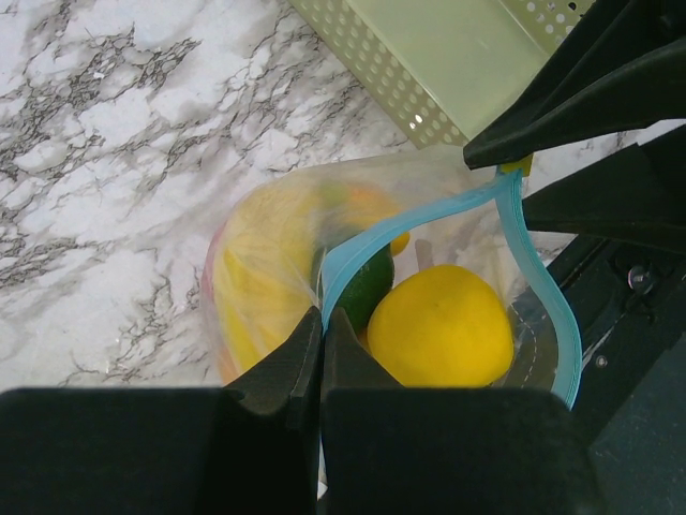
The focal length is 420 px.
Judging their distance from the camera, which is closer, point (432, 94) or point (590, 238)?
point (432, 94)

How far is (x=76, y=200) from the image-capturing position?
0.343 meters

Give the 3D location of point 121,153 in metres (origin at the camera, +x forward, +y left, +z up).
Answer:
(0.354, 0.191, 0.092)

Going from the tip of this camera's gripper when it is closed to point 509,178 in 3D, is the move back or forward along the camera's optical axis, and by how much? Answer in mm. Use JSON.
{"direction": "forward", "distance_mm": 19}

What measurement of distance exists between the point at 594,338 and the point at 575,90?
0.356 m

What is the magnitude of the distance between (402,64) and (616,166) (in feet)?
0.684

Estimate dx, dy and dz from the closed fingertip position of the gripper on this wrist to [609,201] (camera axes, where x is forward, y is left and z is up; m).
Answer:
(0.007, -0.105, 0.042)

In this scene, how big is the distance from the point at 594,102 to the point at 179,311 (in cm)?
32.3

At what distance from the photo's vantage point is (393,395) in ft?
0.108

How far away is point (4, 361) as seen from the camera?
12.57 inches

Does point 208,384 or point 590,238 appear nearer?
point 208,384

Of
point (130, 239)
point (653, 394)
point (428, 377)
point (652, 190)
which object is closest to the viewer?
point (652, 190)

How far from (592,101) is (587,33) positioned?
51 mm

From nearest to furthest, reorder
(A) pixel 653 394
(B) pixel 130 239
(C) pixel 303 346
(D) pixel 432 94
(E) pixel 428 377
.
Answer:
(C) pixel 303 346 < (E) pixel 428 377 < (D) pixel 432 94 < (B) pixel 130 239 < (A) pixel 653 394

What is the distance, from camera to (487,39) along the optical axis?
1.445ft

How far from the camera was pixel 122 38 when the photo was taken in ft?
1.200

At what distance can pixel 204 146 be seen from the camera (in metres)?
0.369

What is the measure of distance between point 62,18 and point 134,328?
0.274m

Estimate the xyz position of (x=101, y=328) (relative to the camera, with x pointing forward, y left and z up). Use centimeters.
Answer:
(33.5, 19.8, -5.3)

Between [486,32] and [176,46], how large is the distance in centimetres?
31.2

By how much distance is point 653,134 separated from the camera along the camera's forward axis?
0.469 meters

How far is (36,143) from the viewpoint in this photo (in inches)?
13.46

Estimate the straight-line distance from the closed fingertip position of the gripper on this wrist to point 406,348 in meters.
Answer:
0.072

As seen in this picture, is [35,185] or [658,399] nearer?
[35,185]

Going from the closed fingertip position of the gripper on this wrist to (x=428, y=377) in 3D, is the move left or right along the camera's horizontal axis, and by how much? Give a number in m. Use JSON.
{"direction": "right", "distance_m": 0.046}

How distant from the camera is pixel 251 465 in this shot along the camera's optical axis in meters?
0.046

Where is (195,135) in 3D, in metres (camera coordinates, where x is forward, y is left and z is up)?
(0.368, 0.133, 0.112)
